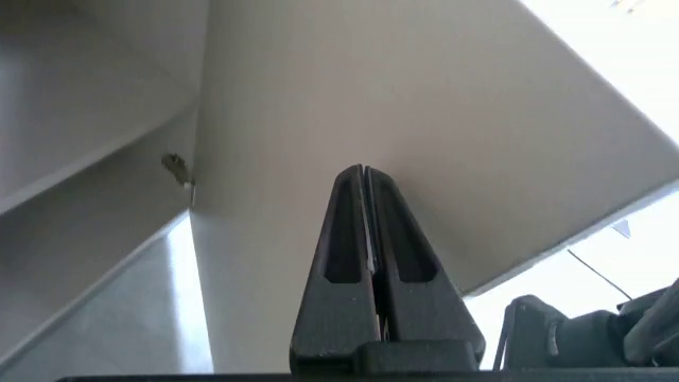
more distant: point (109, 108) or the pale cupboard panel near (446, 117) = point (109, 108)
